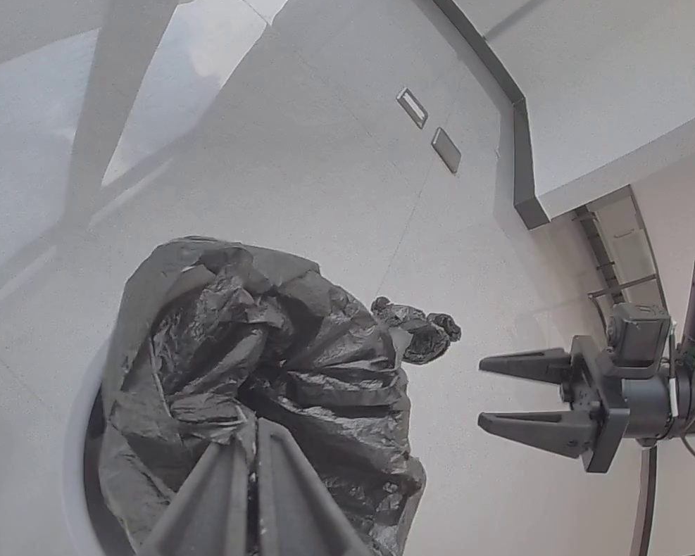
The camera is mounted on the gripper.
Q: Can you tell how far pixel x=401, y=96 is from the camera? (in inches) Format: JSON
A: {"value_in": 40.6}
Q: Please tell me the depth of pixel x=520, y=13 as seen from the camera. (in inches) Format: JSON
A: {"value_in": 72.0}
Q: When you look at this picture and think about how far things are from the camera, which would you say is nearer, pixel x=529, y=187 or pixel x=105, y=139? Format: JSON
A: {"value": "pixel x=105, y=139"}
Q: Work out how far pixel x=33, y=450 is from the camera's viewpoint. (in inches) Format: JSON
A: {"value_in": 10.1}
